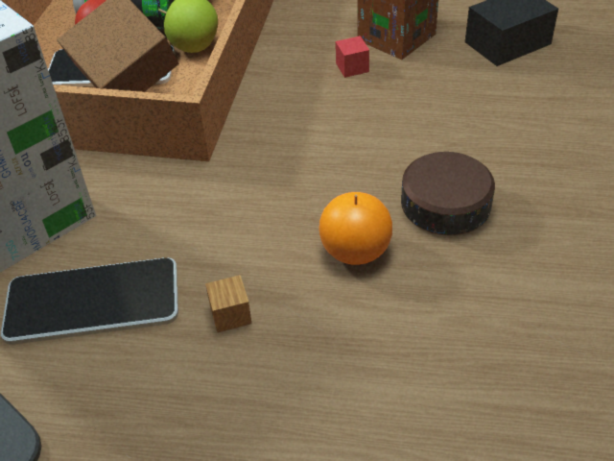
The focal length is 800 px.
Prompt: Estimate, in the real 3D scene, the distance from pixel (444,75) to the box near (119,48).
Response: Approximately 36.0 cm

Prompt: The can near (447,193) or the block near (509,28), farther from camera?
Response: The block

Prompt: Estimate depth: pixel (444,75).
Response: Approximately 90.5 cm

